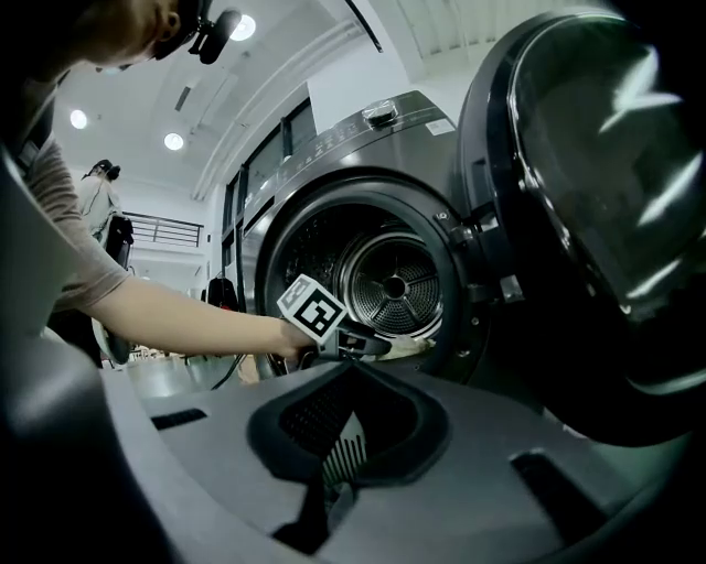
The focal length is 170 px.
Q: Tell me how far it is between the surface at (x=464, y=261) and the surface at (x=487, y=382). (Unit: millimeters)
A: About 159 mm apart.
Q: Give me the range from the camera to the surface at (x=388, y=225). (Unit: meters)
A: The surface at (x=388, y=225) sits about 0.670 m away.
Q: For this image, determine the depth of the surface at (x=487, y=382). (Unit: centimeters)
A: Its depth is about 15.7 cm.
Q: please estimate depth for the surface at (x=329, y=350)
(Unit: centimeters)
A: It's about 23.0 cm away.
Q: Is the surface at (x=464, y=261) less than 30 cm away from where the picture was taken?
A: Yep
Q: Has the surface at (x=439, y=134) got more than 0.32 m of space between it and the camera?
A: Nope
